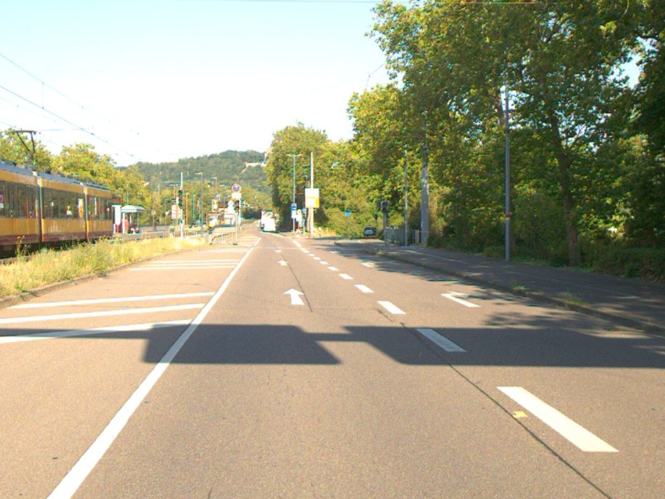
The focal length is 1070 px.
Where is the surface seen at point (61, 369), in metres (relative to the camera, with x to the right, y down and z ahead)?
(-2.75, 1.16, 10.83)

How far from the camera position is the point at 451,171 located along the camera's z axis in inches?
2221

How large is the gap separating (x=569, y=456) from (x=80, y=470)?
127 inches

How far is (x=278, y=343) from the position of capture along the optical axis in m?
13.7

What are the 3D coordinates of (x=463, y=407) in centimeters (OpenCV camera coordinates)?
(111, 127, 912)

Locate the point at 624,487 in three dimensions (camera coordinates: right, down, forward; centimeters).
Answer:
(173, 135, 643)

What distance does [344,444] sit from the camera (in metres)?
7.47

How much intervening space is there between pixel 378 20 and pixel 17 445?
172 feet

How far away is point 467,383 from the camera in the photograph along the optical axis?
34.9 feet

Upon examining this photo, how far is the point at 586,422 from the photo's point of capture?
8573mm

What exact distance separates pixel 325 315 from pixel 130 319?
11.7ft

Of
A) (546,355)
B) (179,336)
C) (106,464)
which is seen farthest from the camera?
(179,336)

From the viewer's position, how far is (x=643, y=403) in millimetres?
9551

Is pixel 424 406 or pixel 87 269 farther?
pixel 87 269

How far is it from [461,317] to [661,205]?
918 centimetres

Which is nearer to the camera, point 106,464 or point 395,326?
point 106,464

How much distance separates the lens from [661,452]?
7489 millimetres

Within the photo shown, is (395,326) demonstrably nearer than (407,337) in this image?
No

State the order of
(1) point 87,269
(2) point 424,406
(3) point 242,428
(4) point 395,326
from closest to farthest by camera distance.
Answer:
(3) point 242,428 → (2) point 424,406 → (4) point 395,326 → (1) point 87,269

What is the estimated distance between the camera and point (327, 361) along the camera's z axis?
1201 cm

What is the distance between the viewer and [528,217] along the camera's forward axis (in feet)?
140

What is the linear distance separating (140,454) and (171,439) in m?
0.60

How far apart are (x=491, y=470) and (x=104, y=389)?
4268 mm
